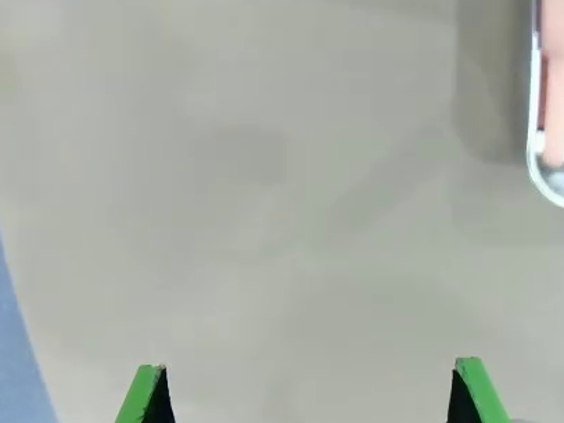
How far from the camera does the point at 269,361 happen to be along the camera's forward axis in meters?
0.35

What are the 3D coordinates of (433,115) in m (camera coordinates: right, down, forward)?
(0.086, -0.055, 0.277)

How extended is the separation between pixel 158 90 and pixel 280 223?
111 millimetres

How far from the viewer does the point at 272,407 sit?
1.194 ft

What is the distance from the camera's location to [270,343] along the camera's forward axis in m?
0.34

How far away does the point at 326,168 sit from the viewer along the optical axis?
0.30 m

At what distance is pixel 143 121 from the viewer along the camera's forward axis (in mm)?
302

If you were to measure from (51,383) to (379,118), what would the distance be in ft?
1.13

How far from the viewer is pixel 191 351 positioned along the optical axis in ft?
1.17

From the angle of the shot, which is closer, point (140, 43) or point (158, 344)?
point (140, 43)

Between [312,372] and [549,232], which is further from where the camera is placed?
[312,372]

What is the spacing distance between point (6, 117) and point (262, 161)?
0.19 m

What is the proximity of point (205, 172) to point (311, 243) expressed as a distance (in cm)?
7.9

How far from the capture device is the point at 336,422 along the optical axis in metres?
0.36

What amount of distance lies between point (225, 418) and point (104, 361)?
0.348 feet

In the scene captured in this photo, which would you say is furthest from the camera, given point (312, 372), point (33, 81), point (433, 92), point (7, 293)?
point (7, 293)

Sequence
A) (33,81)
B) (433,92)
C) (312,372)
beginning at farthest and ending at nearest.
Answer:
(312,372)
(33,81)
(433,92)

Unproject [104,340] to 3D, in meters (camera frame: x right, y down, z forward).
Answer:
(-0.138, 0.098, 0.364)

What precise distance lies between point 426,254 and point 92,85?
236 millimetres

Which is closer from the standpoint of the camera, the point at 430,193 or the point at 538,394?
the point at 430,193

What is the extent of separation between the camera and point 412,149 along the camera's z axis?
285 millimetres

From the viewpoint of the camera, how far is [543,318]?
0.31 m

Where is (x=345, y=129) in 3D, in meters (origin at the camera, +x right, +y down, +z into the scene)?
(0.037, -0.047, 0.287)
